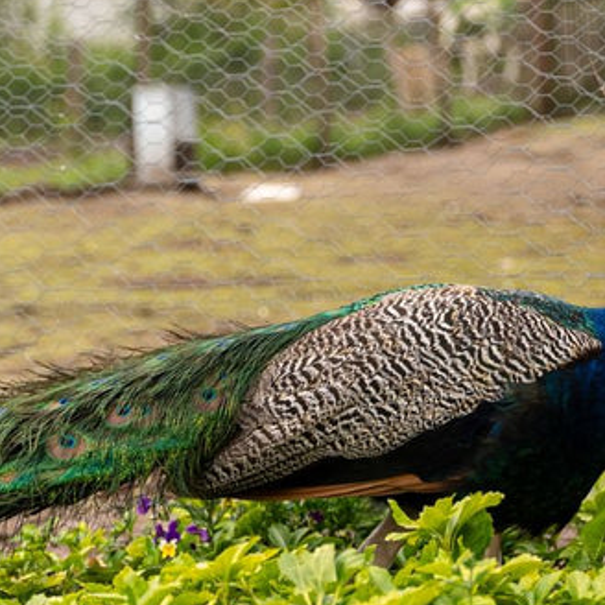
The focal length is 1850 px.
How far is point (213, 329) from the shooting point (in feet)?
23.4

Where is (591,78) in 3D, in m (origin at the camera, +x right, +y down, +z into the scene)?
(1.52, -1.18, 9.79)

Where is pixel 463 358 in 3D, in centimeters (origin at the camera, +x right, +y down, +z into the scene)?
(33, 12, 381)

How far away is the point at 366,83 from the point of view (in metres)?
10.1

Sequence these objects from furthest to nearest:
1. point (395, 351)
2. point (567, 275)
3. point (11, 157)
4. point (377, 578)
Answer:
point (11, 157) → point (567, 275) → point (395, 351) → point (377, 578)

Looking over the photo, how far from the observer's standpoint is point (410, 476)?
12.6 feet

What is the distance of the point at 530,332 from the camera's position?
12.6 feet

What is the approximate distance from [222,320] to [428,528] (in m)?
3.80

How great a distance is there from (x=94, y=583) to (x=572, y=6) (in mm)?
6780

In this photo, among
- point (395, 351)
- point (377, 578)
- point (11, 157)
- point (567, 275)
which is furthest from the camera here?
point (11, 157)

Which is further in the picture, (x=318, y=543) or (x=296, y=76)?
(x=296, y=76)

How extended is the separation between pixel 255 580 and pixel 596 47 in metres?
6.61

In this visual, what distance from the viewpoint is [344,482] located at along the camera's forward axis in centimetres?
389

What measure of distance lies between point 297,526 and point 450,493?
56 cm

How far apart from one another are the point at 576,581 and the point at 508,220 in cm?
552

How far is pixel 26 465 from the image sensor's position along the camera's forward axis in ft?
13.3

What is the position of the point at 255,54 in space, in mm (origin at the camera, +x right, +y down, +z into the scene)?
(-287, -1516, 11408)

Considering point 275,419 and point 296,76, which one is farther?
point 296,76

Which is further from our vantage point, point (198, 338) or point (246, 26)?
point (246, 26)

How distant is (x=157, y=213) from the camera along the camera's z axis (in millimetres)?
9974

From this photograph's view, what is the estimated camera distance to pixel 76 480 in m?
4.02

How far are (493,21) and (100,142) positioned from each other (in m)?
2.31

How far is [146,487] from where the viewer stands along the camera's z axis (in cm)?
406
